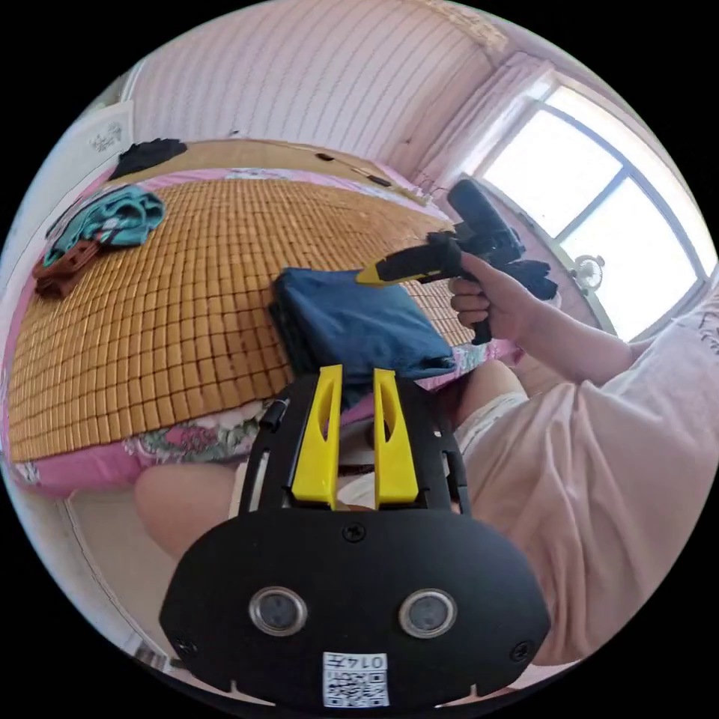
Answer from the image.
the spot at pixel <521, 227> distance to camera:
1.239 meters.
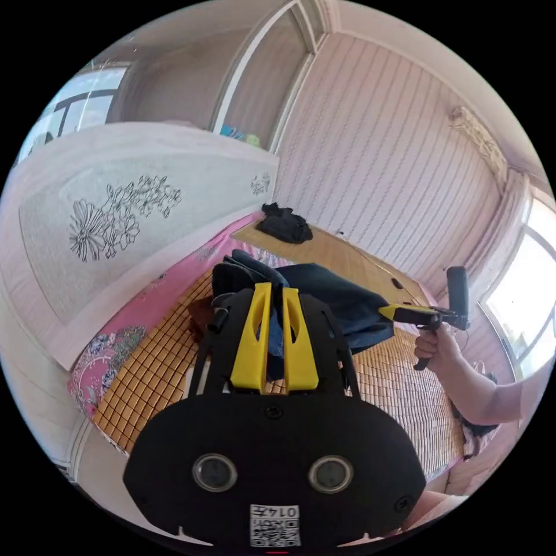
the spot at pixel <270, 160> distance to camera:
1.198 meters.
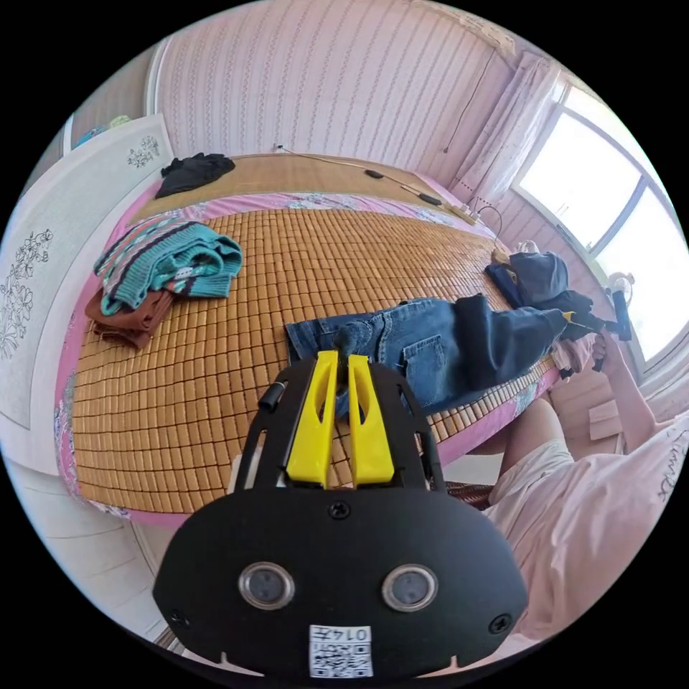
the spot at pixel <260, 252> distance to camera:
0.500 meters.
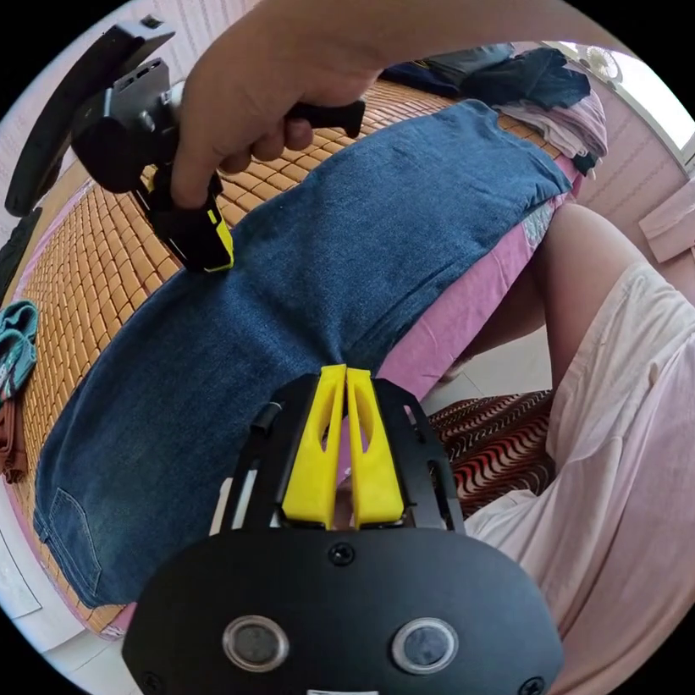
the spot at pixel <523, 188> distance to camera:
0.264 meters.
